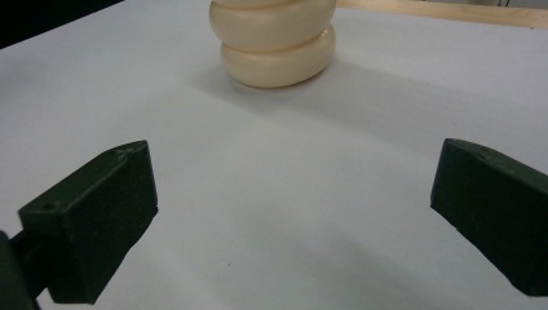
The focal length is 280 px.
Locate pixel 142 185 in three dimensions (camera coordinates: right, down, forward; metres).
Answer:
(-0.039, 0.009, 0.083)

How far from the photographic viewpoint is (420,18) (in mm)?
291

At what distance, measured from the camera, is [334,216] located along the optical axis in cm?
14.5

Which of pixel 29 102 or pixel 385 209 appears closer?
pixel 385 209

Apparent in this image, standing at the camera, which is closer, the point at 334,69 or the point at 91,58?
the point at 334,69

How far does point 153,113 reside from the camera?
0.790 feet

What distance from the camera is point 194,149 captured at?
0.654 ft

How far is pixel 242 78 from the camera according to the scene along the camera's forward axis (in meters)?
0.238

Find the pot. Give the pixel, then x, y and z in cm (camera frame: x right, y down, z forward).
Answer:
[274, 41], at (0.1, -8.3, 20.5)

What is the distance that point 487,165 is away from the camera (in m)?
0.071

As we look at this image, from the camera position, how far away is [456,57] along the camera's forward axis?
0.229m

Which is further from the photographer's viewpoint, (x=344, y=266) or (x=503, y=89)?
(x=503, y=89)

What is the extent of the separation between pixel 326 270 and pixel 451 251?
0.183ft

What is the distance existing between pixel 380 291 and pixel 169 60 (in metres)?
0.299

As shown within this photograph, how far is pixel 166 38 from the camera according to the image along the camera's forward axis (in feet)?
1.183

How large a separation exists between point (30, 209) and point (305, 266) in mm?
105

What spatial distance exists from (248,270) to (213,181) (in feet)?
0.205

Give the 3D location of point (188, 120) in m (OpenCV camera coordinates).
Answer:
(-0.068, -0.027, 0.225)
